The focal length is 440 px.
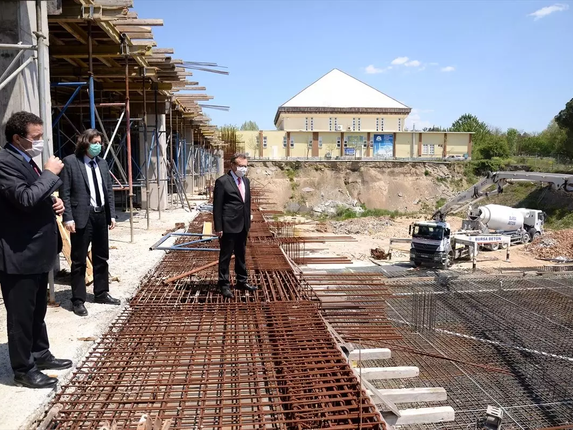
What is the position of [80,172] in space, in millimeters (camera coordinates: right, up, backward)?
(-1901, 395, -4030)

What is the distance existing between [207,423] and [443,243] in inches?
546

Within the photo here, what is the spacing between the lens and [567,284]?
12.2 m

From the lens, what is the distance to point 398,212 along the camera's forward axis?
34.1m

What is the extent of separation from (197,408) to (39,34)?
3.52 meters

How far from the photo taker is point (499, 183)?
17542 mm

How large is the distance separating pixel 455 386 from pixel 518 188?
2935 cm

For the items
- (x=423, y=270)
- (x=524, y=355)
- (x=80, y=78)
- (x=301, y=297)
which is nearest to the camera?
(x=301, y=297)

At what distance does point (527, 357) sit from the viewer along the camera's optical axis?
7.72 meters

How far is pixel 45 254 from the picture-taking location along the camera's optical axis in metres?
2.71

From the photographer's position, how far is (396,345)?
473 cm

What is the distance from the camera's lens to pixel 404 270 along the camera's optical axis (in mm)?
14332

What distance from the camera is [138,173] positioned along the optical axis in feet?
48.8

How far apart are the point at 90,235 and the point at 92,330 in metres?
0.93

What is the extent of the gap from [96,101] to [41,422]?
37.2 ft

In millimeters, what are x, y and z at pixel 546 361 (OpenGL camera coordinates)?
(4466, -2517, -7553)

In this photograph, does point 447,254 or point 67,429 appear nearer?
point 67,429

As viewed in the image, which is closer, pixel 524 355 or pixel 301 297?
pixel 301 297

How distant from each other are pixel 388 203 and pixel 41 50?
114ft

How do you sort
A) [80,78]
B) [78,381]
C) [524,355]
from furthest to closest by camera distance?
[80,78]
[524,355]
[78,381]

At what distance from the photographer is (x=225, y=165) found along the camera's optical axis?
47.7 meters

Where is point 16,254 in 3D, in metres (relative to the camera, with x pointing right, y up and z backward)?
(-1.59, -0.23, -2.58)

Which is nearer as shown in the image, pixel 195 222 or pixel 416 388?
pixel 416 388
